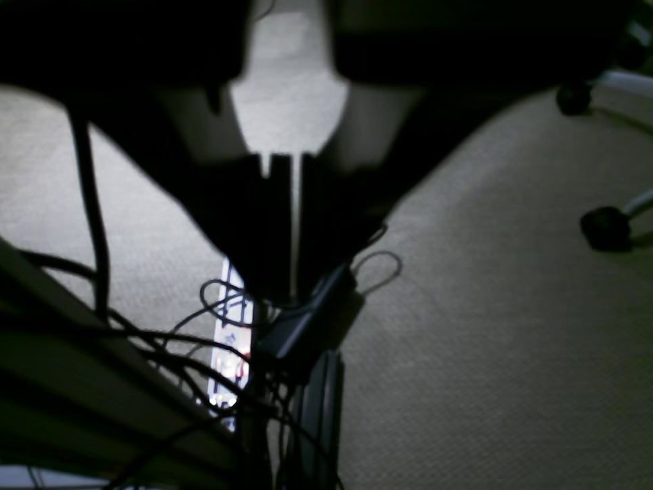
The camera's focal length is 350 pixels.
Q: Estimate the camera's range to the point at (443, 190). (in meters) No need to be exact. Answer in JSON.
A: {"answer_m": 0.78}
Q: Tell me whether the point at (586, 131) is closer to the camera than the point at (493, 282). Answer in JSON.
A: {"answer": false}
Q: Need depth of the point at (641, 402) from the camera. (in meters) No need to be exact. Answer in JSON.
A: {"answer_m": 0.54}
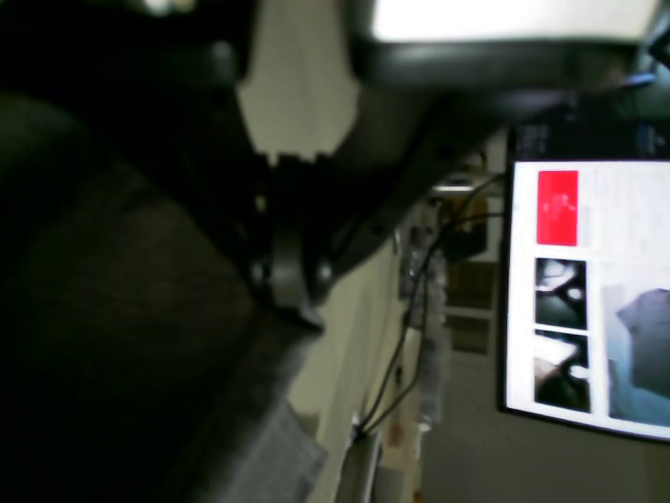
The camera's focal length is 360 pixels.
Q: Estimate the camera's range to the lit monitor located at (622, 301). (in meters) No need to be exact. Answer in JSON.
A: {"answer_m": 0.58}
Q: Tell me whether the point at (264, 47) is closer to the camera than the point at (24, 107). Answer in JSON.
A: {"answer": false}
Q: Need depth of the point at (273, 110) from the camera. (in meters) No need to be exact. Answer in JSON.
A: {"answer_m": 0.27}
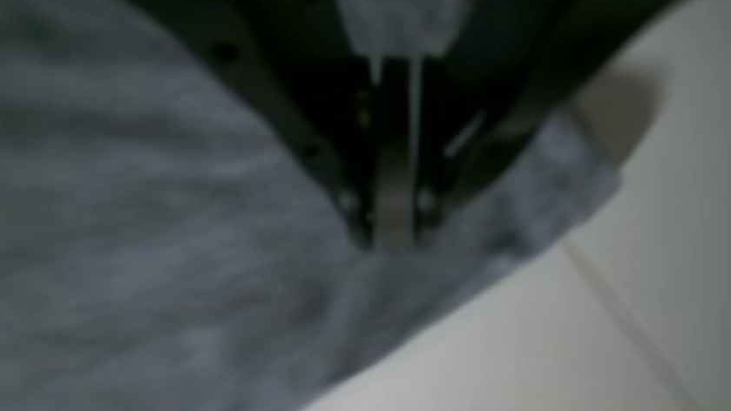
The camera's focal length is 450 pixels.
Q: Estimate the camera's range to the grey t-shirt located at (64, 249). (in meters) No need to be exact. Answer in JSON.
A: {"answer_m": 0.14}
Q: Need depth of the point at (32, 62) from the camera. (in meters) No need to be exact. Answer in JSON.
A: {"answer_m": 0.13}
